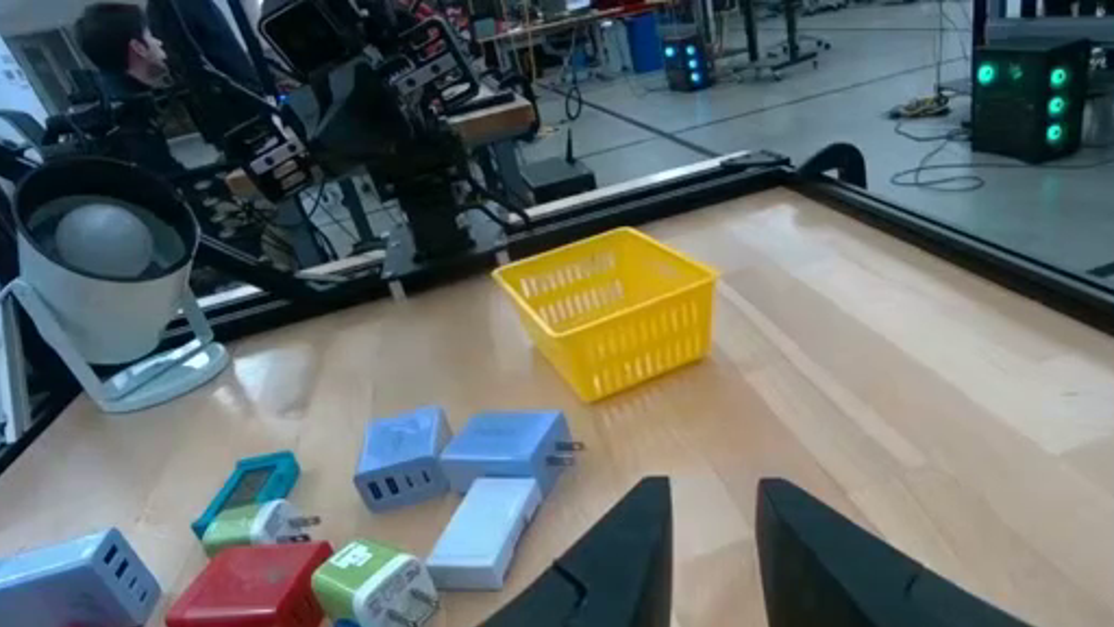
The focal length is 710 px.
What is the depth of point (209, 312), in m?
0.67
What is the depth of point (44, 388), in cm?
60.6
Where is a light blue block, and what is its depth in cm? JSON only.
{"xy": [512, 445], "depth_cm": 35.9}
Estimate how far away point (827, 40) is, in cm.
564.8
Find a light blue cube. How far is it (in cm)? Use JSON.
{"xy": [77, 584], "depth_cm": 32.0}
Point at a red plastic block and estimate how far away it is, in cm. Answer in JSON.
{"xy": [246, 601], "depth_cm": 29.6}
